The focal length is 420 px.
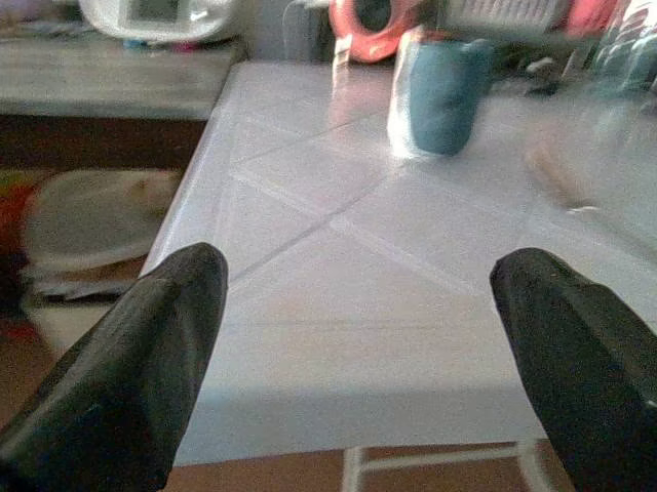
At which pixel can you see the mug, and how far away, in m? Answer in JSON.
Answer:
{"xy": [440, 94], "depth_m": 0.310}

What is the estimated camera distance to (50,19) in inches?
36.12

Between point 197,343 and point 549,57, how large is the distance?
0.893m

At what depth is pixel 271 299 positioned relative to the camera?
0.549 ft

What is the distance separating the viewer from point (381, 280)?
184mm

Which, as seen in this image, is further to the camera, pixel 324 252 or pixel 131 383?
pixel 324 252

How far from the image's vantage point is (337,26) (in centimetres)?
72.7

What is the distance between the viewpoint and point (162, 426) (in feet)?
0.219

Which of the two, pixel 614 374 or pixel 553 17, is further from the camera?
pixel 553 17

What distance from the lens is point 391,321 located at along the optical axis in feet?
0.527

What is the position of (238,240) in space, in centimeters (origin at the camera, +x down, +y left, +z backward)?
(0.0, 4.4, -20.3)

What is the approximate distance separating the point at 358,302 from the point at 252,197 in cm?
10.8

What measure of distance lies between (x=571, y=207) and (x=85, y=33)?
1068 millimetres

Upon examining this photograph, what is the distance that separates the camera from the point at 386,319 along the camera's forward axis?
0.530 ft

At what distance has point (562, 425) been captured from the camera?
0.073 metres

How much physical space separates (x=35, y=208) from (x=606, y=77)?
130.2cm

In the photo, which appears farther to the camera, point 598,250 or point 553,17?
point 553,17

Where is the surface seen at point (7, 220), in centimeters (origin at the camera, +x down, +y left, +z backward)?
(-4.5, 77.3, -98.8)
